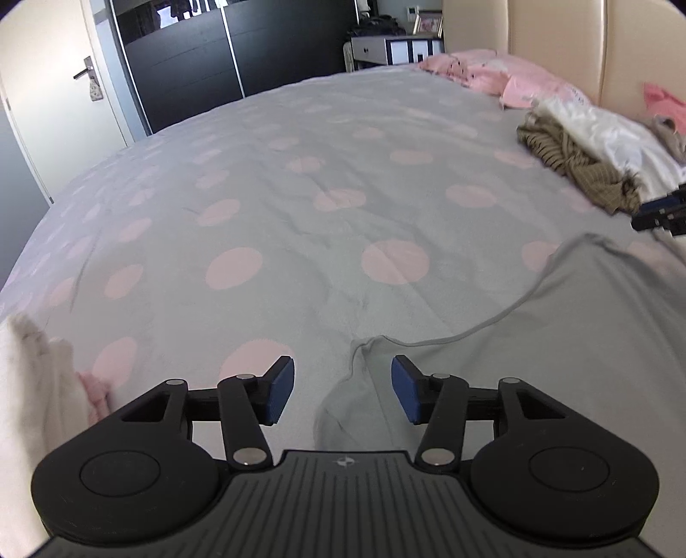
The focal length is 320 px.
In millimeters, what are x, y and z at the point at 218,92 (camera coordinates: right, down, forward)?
(-851, -1317, 1764)

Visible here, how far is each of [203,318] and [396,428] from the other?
223 millimetres

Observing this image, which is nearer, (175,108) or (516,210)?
(516,210)

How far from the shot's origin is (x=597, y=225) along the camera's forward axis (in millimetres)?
348

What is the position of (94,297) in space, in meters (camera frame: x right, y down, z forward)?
(-0.372, 0.016, 0.372)

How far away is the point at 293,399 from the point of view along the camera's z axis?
0.245 metres

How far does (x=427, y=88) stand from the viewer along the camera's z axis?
2.875 feet

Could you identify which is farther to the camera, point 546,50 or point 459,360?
point 546,50

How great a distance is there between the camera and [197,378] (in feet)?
0.876

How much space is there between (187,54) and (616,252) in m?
2.346

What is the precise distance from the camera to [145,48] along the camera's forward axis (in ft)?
4.373

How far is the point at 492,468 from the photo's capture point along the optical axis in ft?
0.172

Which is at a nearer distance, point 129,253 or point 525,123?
point 129,253

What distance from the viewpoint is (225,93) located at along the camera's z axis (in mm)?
1788

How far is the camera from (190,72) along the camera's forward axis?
1.591 meters

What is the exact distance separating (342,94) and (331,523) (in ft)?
3.532

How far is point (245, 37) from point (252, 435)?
2.335m
